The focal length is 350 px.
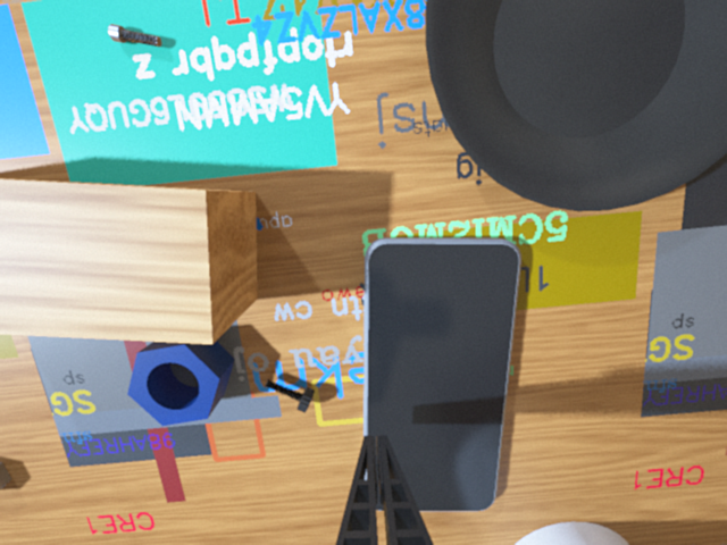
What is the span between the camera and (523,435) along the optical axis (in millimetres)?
190

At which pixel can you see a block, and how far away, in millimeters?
(125, 260), 115 millimeters

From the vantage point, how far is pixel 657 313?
6.90 inches

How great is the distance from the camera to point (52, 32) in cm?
14.7

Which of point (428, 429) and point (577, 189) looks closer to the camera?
point (577, 189)

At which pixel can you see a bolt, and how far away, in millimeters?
[294, 394], 177 millimeters

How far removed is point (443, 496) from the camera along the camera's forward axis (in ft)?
0.62

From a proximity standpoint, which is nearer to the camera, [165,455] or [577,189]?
[577,189]

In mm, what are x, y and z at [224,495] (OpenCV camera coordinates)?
(-80, 128, 199)

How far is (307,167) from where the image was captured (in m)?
0.16

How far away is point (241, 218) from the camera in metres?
0.14

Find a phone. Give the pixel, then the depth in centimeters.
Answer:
[440,362], 17.2 centimeters

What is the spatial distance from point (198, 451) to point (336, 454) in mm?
77

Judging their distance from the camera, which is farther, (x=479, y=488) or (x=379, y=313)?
(x=479, y=488)

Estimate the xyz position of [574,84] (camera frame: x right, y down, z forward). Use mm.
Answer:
(90, -80, 148)

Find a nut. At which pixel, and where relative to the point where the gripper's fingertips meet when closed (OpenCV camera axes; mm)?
[173,392], offset (-101, -19, 16)

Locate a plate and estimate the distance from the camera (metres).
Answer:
[583,93], 0.149 metres

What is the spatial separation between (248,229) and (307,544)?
18.9cm

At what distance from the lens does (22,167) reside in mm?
159

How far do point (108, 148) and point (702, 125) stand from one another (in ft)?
0.84

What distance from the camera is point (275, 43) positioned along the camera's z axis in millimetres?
148

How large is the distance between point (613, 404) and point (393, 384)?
0.12 m
